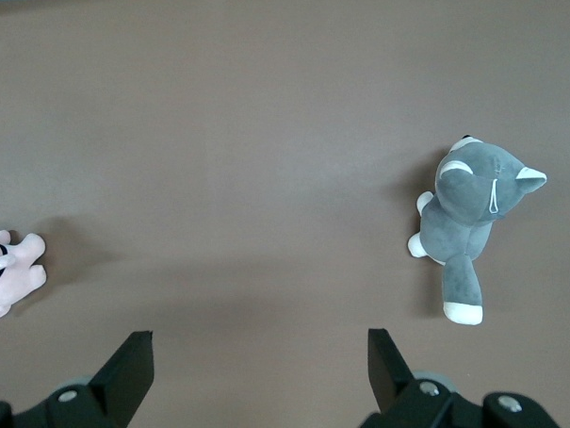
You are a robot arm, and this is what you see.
Measured against the claw, the toy at (482, 180) lies right.
The gripper's vertical error to the toy at (482, 180), expressed in its own frame, is 53 millimetres up.
In the gripper's forward direction, the gap from the tips to the toy at (482, 180) measures 319 millimetres.
